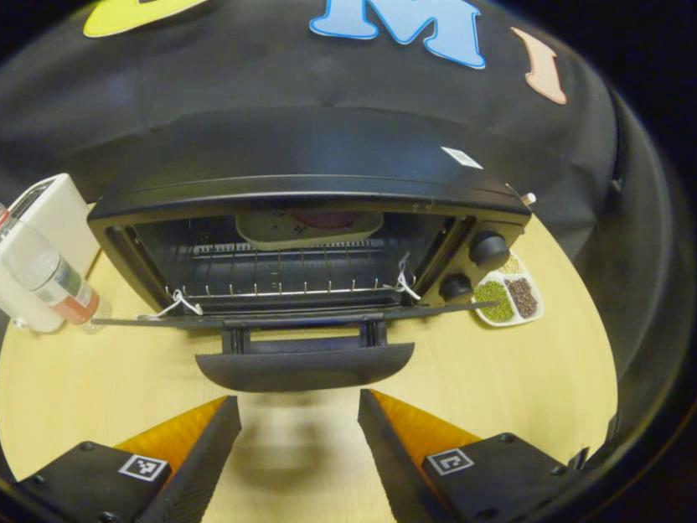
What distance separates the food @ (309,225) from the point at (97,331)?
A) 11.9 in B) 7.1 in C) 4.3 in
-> A)
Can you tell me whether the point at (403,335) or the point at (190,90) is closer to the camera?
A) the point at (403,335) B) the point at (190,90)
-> A)
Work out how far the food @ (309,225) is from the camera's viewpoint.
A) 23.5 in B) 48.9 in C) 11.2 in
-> C)
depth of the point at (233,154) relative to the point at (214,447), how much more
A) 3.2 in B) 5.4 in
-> A)
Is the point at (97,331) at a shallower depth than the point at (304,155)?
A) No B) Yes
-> A)
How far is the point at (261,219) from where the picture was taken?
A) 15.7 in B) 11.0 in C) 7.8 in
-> B)
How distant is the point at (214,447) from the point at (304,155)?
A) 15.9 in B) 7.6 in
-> B)
